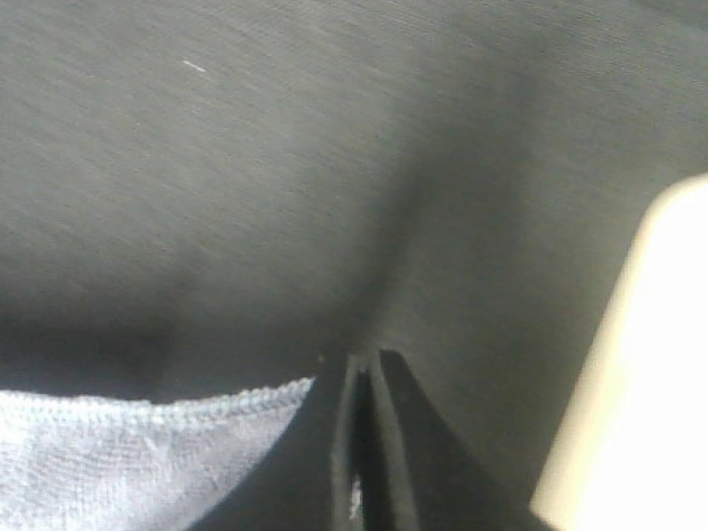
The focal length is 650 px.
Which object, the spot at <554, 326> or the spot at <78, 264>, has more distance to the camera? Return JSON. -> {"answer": "spot at <554, 326>"}
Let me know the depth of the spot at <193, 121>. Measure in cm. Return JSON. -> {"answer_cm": 22.7}
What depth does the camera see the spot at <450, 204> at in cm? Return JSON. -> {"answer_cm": 25.0}
